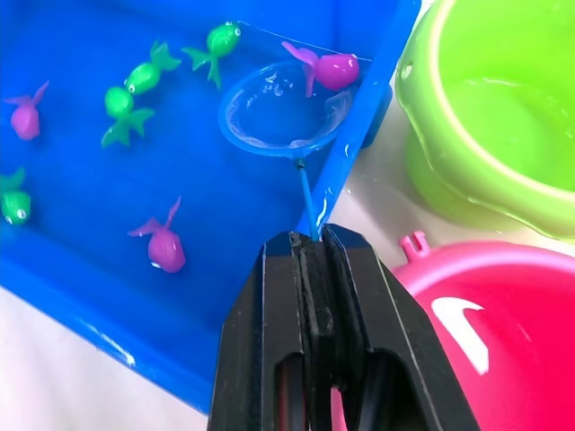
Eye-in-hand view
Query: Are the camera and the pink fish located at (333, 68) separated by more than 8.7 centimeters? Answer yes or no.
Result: yes
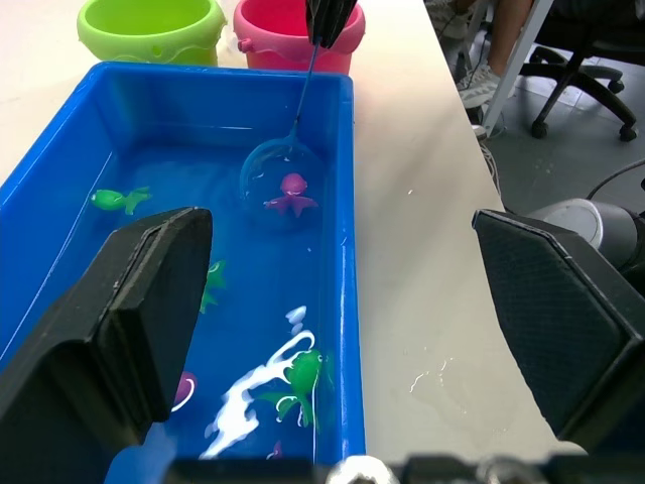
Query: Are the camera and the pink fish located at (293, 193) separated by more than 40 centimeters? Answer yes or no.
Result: no
